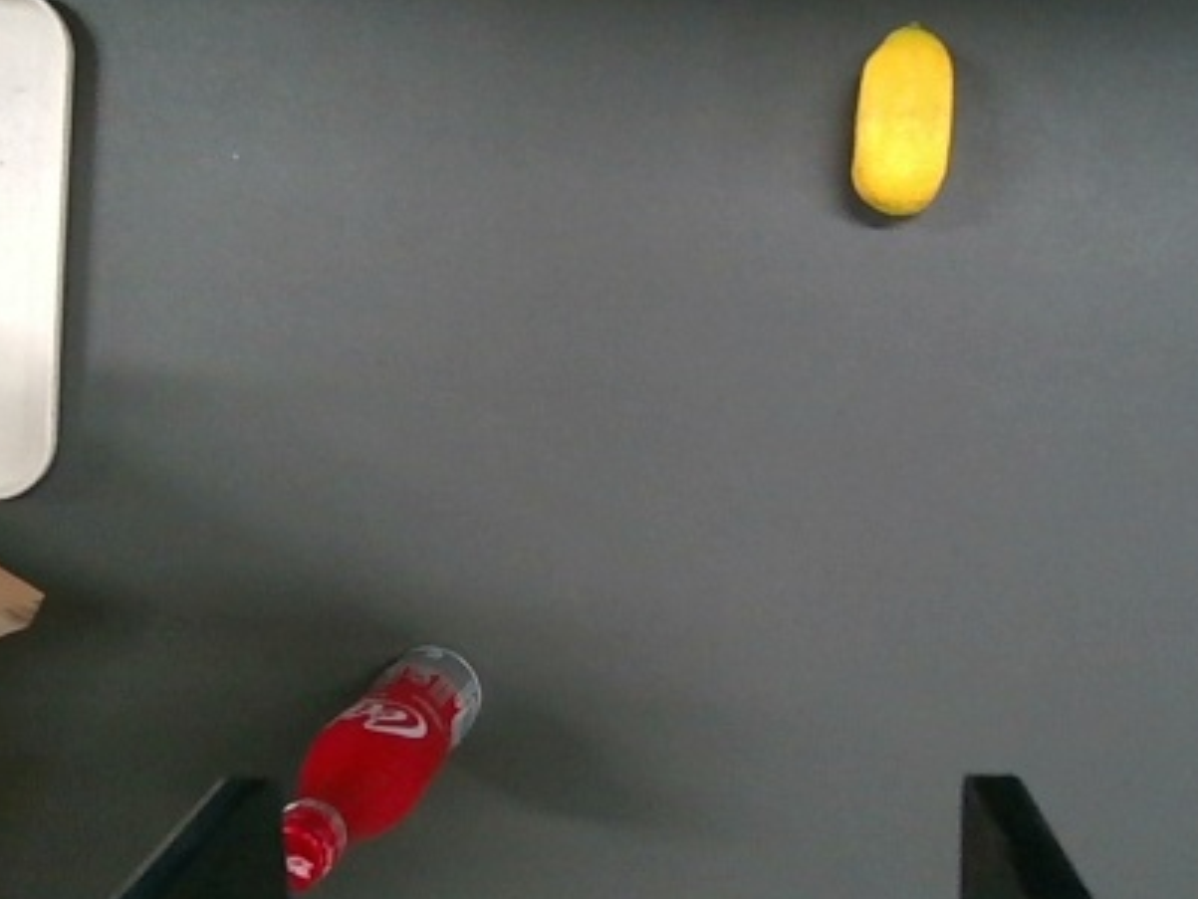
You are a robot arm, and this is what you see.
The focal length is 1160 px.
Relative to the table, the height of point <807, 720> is 0 inches.
